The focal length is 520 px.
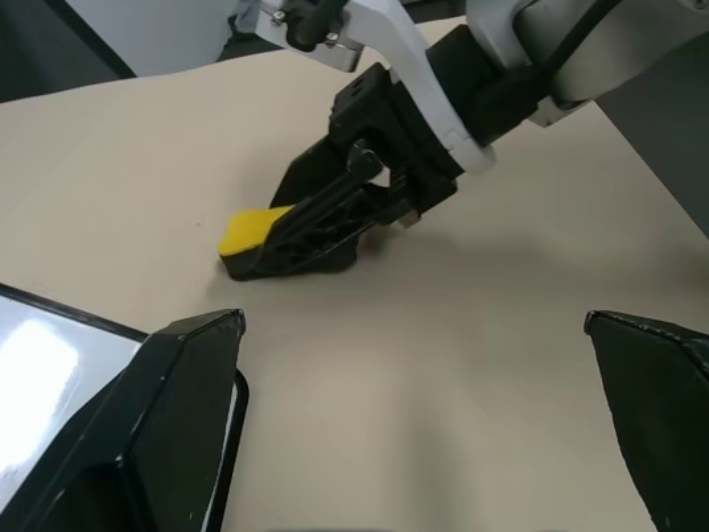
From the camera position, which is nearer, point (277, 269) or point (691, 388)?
point (691, 388)

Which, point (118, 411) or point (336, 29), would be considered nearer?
point (118, 411)

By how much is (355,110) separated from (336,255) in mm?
73

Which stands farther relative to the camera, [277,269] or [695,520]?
[277,269]

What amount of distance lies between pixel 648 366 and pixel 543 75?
0.152 meters

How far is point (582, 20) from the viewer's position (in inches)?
7.12

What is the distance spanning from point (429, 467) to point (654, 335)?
124 mm

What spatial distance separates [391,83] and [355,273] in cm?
9.2

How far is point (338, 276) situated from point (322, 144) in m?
0.065

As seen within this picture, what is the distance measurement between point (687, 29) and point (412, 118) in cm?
10.3

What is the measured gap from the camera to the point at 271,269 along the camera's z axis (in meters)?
0.263

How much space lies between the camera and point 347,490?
0.607 ft

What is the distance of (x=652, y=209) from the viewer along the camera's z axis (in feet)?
0.876

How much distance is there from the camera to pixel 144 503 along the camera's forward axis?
0.200 ft

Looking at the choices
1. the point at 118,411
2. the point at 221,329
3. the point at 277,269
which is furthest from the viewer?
the point at 277,269

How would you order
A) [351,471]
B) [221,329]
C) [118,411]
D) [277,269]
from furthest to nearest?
1. [277,269]
2. [351,471]
3. [221,329]
4. [118,411]

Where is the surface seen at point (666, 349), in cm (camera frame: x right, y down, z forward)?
(4.7, 1.2, 7.5)

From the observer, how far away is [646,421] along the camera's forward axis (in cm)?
7.9

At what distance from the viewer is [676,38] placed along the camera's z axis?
7.19 inches

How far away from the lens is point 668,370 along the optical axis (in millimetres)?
74

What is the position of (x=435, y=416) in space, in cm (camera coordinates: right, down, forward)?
(3.1, 5.8, 19.9)

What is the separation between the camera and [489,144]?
8.85 inches

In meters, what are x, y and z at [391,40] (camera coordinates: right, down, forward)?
(0.014, -0.084, 0.196)
